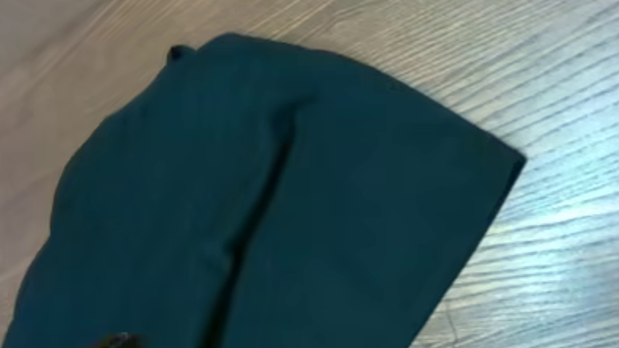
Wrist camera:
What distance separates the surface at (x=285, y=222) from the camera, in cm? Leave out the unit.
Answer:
46.1
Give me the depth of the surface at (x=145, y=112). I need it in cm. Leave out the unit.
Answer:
56.4
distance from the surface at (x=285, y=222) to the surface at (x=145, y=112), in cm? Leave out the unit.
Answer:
21.1
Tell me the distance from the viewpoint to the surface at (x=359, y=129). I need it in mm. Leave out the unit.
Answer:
420
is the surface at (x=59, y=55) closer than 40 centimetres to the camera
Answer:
no
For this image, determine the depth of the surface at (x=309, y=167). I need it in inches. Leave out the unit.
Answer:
17.7
